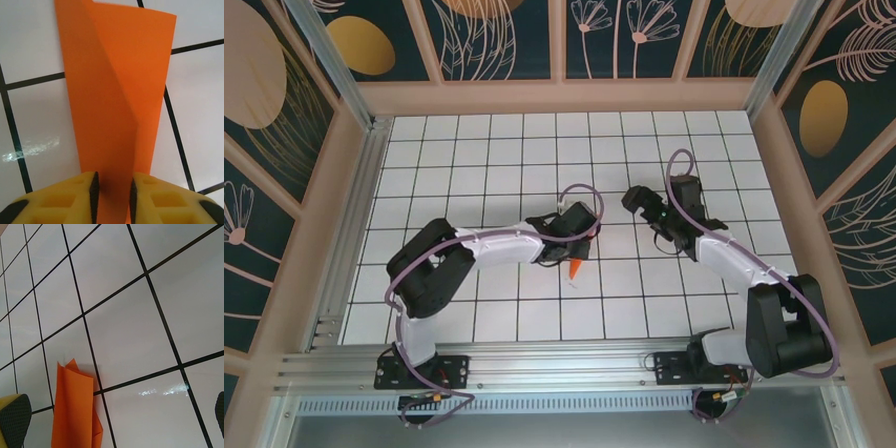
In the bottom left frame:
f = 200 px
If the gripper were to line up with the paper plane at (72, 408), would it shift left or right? left
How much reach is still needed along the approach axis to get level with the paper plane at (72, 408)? 10.7 cm
